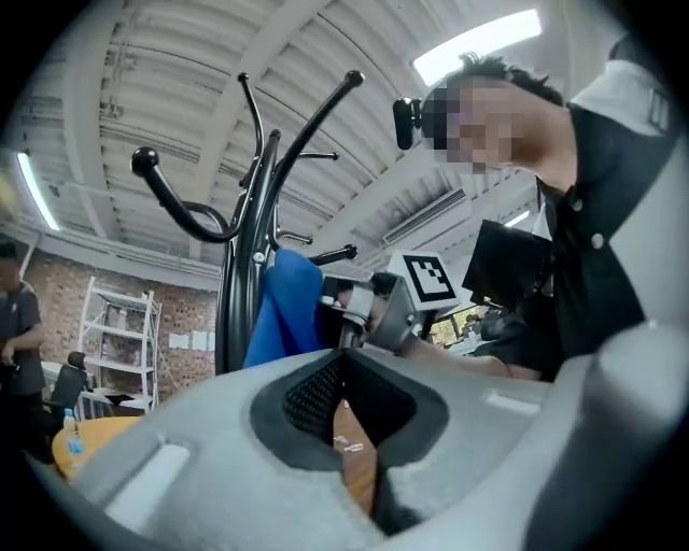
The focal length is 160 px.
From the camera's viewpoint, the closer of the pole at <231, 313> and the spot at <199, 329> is the pole at <231, 313>.
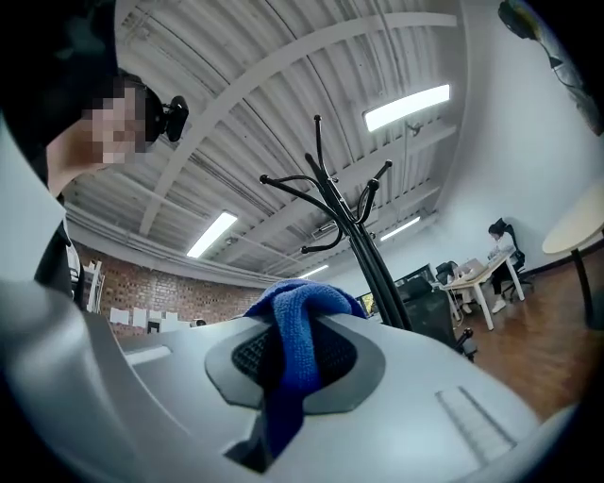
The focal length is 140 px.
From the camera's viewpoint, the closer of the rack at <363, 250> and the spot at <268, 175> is the rack at <363, 250>.
